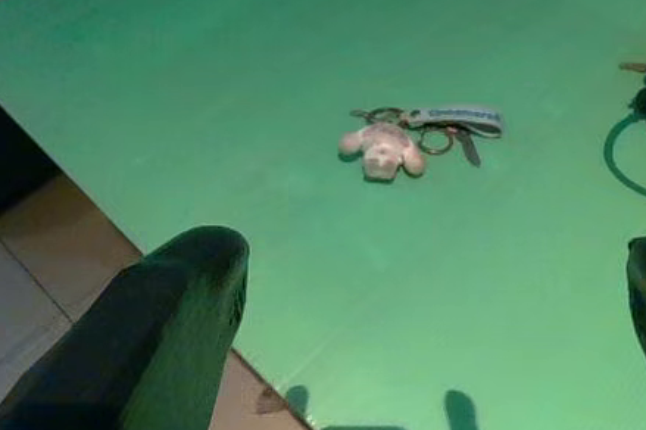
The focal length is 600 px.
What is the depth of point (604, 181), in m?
0.356
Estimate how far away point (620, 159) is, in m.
0.366
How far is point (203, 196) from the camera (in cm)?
35.4
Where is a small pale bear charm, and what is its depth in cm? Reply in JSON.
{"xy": [387, 147], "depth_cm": 35.2}
